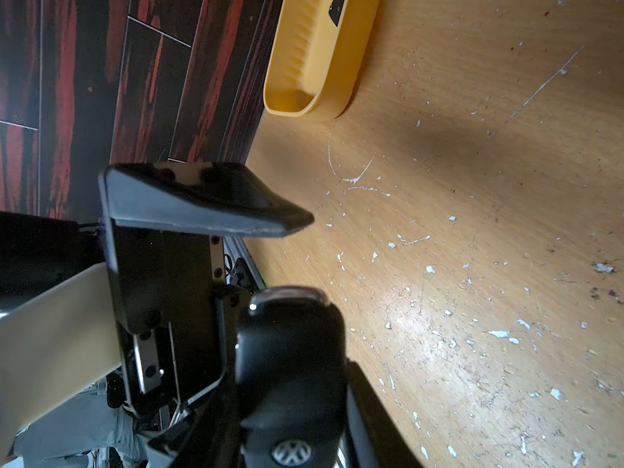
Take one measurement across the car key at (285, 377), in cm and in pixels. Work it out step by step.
Physical span ≈ 3.1 cm
Opposite edges: (235, 378), (346, 376)
Apparent span = √((346 − 235)² + (378 − 376)²) = 111 px
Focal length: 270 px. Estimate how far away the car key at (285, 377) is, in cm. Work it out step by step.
Distance = focal length × physical span / apparent span = 270 × 3.1 / 111 = 7.5 cm
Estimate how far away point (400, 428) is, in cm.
28.7
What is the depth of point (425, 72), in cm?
30.0
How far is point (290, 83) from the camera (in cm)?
46.3
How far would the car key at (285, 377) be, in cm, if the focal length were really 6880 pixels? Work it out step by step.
Distance = focal length × physical span / apparent span = 6880 × 3.1 / 111 = 192.1 cm
